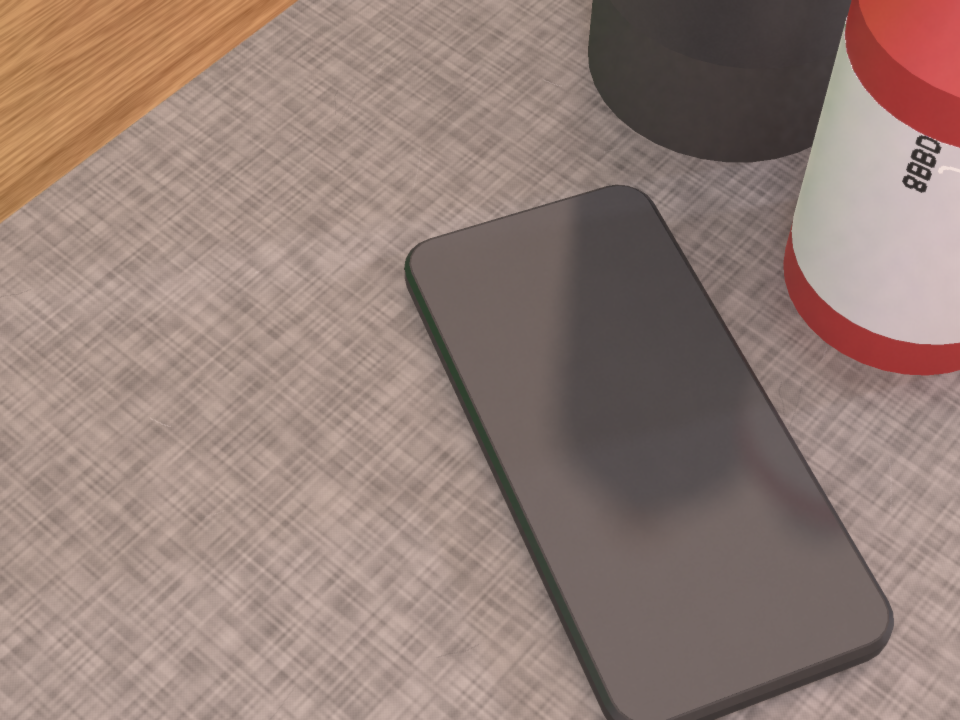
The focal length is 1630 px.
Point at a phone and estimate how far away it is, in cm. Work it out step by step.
Location: (643, 461)
Edge pixels: (511, 512), (766, 395)
Apparent size = √((766 − 511)² + (512 − 395)²) = 281 px
Actual size ≈ 7.8 cm
Depth = focal length × actual size ÷ apparent size = 1630 × 7.8 ÷ 281 = 45.2 cm
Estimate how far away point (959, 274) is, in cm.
41.7
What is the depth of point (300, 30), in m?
0.528
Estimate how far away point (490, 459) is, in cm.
43.0
